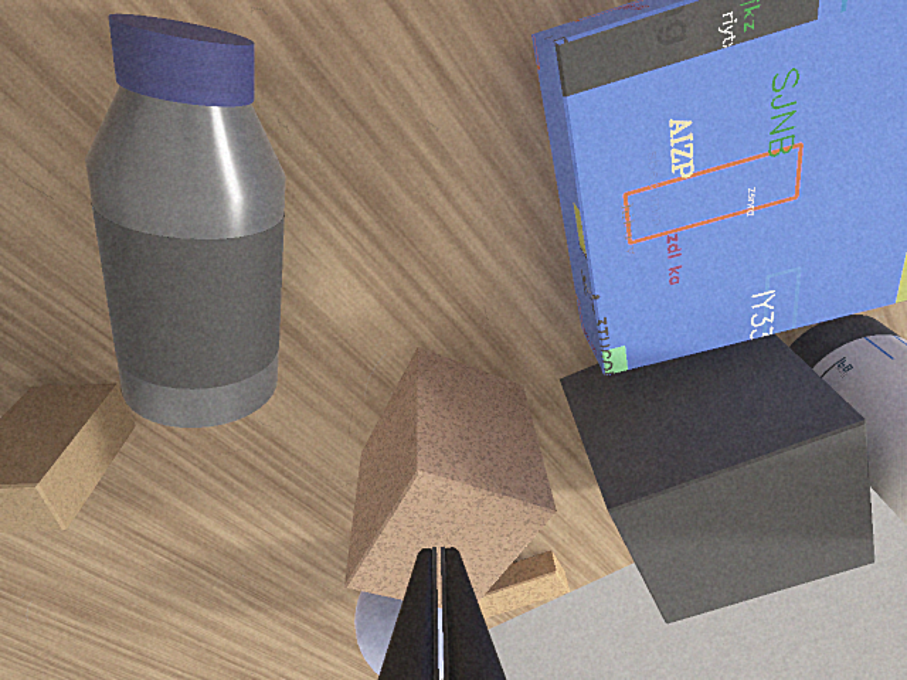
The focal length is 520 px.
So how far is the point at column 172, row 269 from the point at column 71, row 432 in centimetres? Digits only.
9
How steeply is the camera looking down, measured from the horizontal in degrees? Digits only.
57
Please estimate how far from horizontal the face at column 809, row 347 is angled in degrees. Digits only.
90
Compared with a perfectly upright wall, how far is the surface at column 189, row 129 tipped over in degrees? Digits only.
58
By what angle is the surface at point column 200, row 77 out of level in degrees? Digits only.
30
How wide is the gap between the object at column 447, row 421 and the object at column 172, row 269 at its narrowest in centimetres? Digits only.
4
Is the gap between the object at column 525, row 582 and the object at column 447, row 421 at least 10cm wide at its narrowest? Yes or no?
No.
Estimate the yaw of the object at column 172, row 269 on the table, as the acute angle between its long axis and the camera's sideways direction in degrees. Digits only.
78
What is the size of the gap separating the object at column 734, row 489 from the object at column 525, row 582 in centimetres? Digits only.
5
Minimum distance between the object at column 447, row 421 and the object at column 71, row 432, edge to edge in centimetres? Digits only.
9
